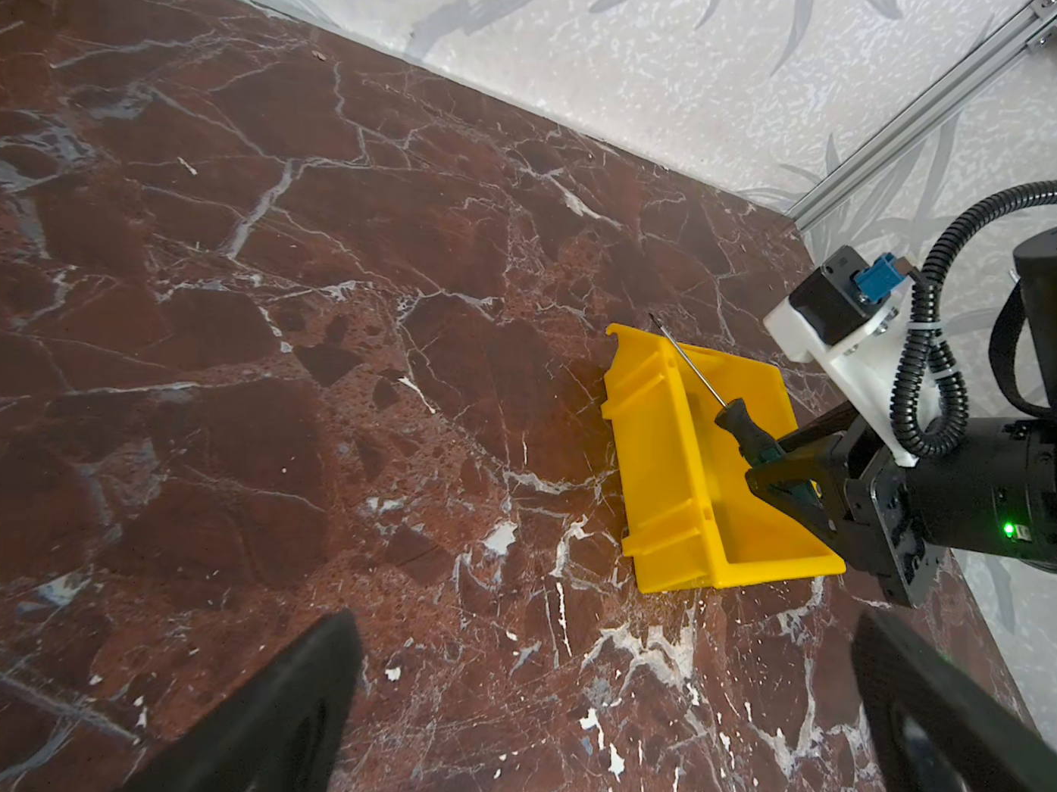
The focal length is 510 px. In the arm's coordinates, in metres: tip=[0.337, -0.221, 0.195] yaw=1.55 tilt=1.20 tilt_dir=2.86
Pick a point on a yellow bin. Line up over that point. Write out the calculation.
Yellow bin: pixel (706, 537)
Going straight down, the gripper lands at: (350, 721)
Offset right in the image ≈ 0.145 m
Offset up in the image ≈ 0.078 m
Image right, in the arm's axes = (cos(yaw), sin(yaw)) = (cos(1.55), sin(1.55)) = (0.021, 1.000)
Image up, in the arm's axes = (-sin(yaw), cos(yaw)) = (-1.000, 0.021)
Move = offset right × image right + offset up × image up = 0.145 × (0.021, 1.000) + 0.078 × (-1.000, 0.021) = (-0.075, 0.147) m
Goal = tip + move = (0.337, -0.221) + (-0.075, 0.147) = (0.262, -0.074) m
Length of the move = √((-0.075)² + 0.147²) = 0.165 m
Already lined up (within 0.02 m)? 0.165 ≥ 0.02, so no
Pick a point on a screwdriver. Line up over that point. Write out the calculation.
Screwdriver: pixel (761, 449)
Going straight down, the gripper lands at: (350, 721)
Offset right in the image ≈ 0.187 m
Offset up in the image ≈ 0.134 m
Image right, in the arm's axes = (cos(yaw), sin(yaw)) = (cos(1.55), sin(1.55)) = (0.021, 1.000)
Image up, in the arm's axes = (-sin(yaw), cos(yaw)) = (-1.000, 0.021)
Move = offset right × image right + offset up × image up = 0.187 × (0.021, 1.000) + 0.134 × (-1.000, 0.021) = (-0.130, 0.190) m
Goal = tip + move = (0.337, -0.221) + (-0.130, 0.190) = (0.207, -0.031) m
Length of the move = √((-0.130)² + 0.190²) = 0.230 m
Already lined up (within 0.02 m)? 0.230 ≥ 0.02, so no
